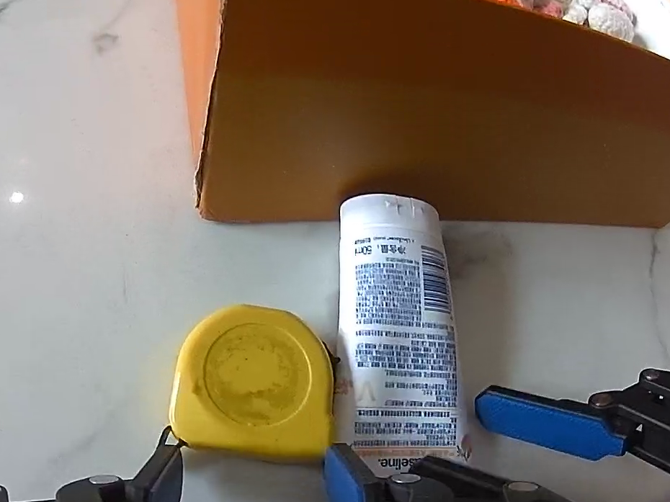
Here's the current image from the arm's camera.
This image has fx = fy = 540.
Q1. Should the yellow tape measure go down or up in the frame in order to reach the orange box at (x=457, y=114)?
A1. up

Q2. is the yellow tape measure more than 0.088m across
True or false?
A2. false

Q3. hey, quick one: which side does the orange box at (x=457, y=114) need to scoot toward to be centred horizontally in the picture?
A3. left

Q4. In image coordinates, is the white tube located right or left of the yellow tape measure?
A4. right

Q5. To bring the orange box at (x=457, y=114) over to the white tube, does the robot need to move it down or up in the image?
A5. down

